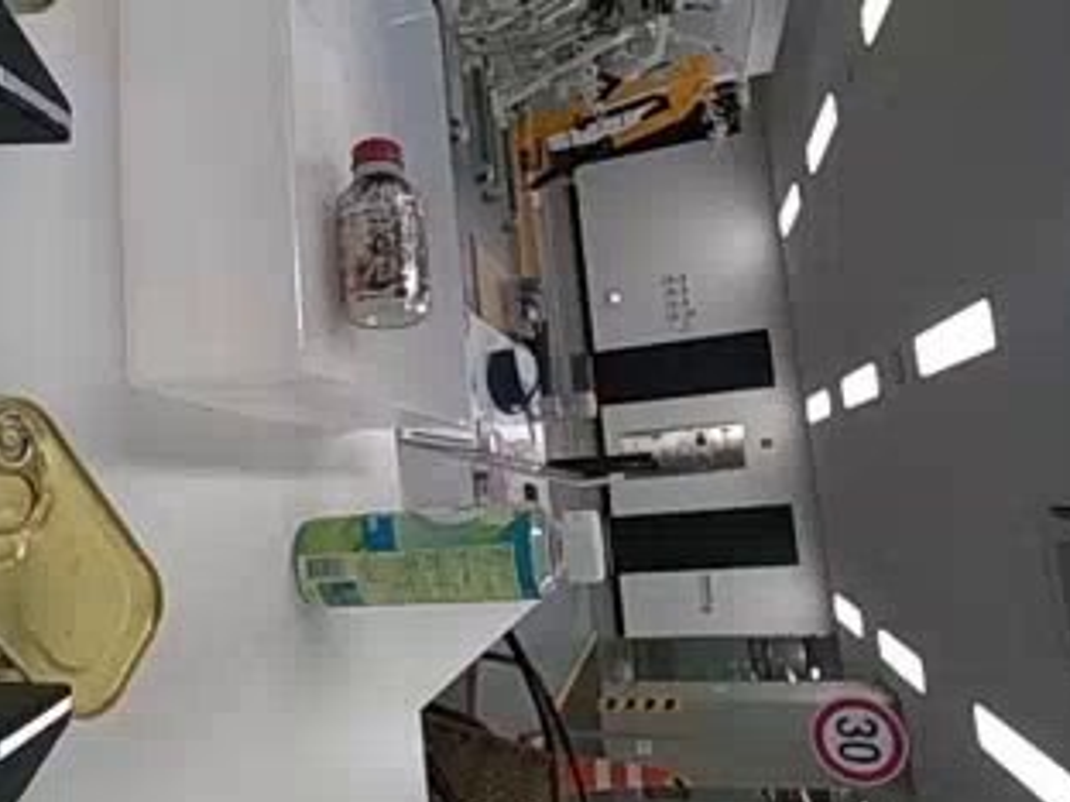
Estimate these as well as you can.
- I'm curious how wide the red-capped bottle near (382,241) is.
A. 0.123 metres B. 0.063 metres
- B. 0.063 metres
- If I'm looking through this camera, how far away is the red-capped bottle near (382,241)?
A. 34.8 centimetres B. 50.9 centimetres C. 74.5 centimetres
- B. 50.9 centimetres
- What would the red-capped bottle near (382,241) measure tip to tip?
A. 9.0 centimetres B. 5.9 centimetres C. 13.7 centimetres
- C. 13.7 centimetres
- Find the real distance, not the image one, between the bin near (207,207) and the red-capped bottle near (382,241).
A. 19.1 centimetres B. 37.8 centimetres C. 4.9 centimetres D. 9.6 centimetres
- A. 19.1 centimetres
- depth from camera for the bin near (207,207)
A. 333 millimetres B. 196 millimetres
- A. 333 millimetres
